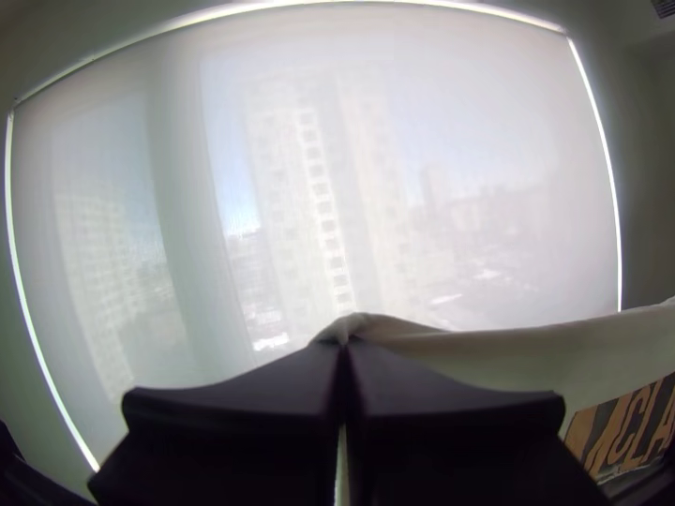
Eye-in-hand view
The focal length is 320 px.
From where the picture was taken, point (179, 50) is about 61.6 cm away.
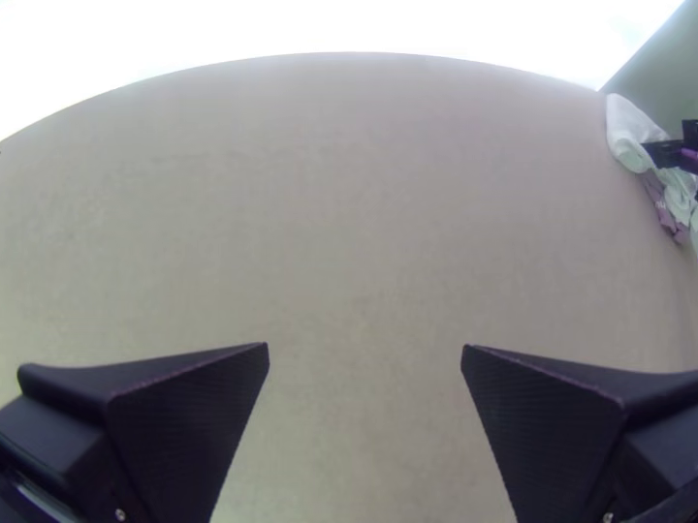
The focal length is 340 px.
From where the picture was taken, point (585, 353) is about 28.4 cm away.
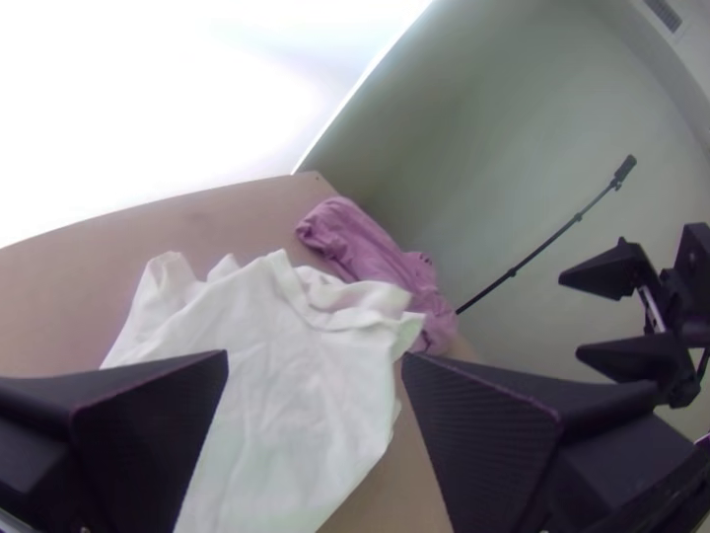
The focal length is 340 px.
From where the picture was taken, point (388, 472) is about 32.1 cm away.
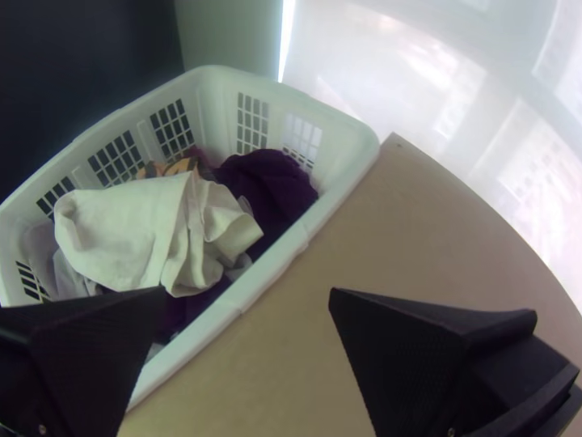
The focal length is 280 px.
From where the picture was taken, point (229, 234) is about 35.0 cm away.
